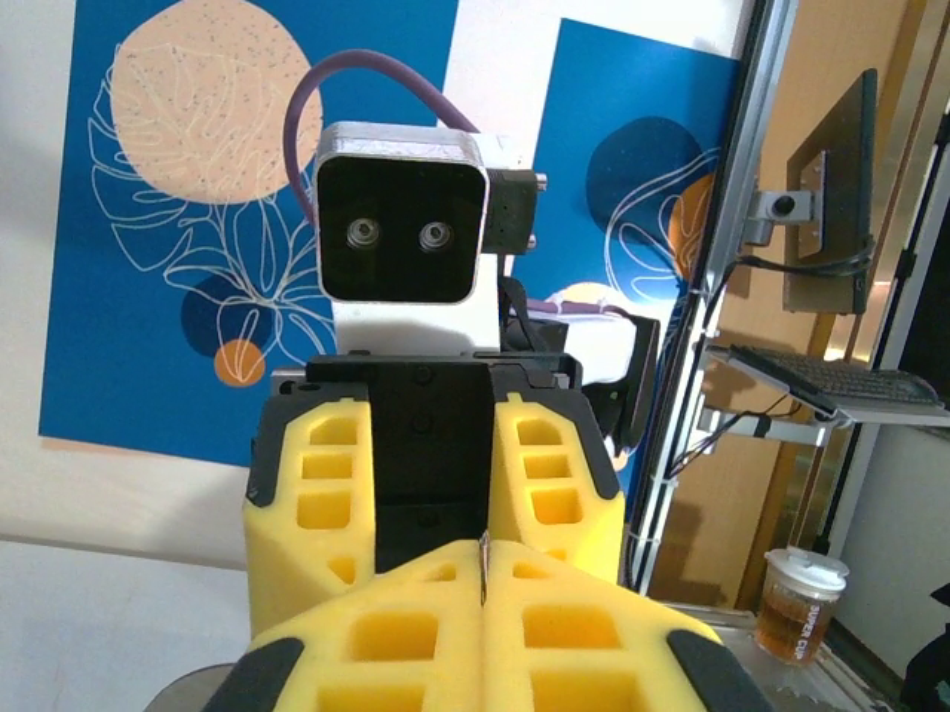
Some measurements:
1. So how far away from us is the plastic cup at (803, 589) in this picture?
739 mm
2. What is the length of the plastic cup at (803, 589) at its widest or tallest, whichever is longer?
145 mm
